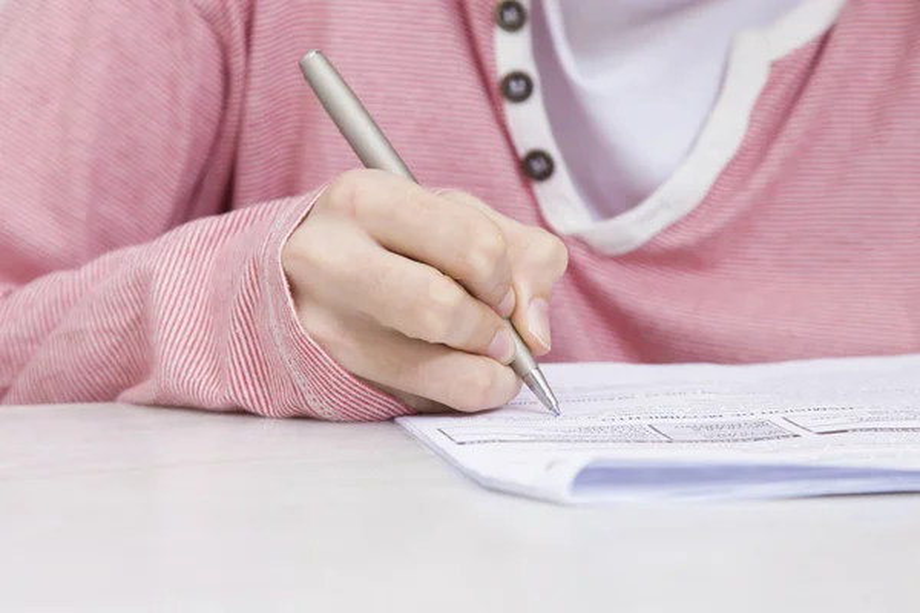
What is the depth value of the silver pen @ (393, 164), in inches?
Its depth is about 22.7 in.
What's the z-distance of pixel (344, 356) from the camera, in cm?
I'd estimate 54.8 cm.
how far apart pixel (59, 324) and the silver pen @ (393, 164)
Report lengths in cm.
The distance is about 14.9 cm.
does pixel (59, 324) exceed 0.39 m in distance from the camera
yes
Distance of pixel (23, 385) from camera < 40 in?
yes
